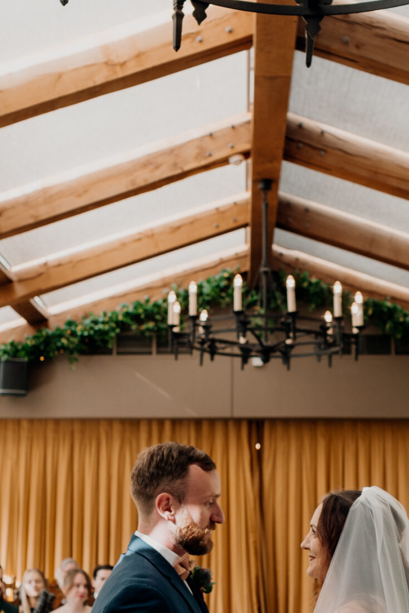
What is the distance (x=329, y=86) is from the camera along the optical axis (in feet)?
20.3

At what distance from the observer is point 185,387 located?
9657mm

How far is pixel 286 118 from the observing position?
6416mm

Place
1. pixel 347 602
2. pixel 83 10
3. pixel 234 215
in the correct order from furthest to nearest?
1. pixel 234 215
2. pixel 83 10
3. pixel 347 602

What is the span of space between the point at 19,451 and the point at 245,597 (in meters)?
2.99

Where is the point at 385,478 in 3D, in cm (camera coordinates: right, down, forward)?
(200, 190, 989)

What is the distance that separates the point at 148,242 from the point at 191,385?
190cm

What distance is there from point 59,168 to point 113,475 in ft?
14.2

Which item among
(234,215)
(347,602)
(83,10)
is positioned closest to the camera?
(347,602)

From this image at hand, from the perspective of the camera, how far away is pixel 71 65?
17.3 feet

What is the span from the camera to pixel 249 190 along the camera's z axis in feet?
27.2

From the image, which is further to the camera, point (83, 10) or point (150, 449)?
point (83, 10)

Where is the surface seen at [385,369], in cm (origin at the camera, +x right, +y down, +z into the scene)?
(192, 67, 964)

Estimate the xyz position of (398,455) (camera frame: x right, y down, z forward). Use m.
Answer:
(2.15, 1.66, 9.97)

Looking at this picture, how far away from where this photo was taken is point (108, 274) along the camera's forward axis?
9327mm

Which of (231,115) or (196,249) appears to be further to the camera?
(196,249)

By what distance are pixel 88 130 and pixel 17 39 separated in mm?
1251

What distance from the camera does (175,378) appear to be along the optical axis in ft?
31.8

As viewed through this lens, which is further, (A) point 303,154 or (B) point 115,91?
(A) point 303,154

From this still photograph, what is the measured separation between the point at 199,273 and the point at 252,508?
2600 millimetres

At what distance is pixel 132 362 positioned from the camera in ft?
32.2

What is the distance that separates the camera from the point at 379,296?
9846mm

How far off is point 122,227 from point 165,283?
6.05ft
